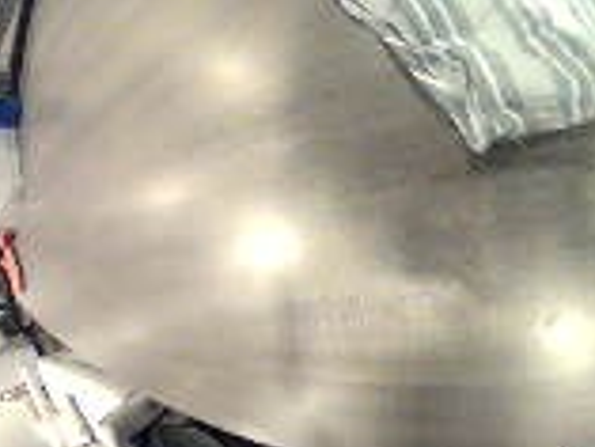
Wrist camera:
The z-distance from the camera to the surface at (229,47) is 21 cm.
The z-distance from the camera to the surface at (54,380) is 149 cm.
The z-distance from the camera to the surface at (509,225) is 15 cm.
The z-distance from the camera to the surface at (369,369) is 19 cm.
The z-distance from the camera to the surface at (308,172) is 20 cm.
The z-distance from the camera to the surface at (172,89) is 24 cm.
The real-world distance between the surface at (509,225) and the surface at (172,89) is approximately 29 cm.
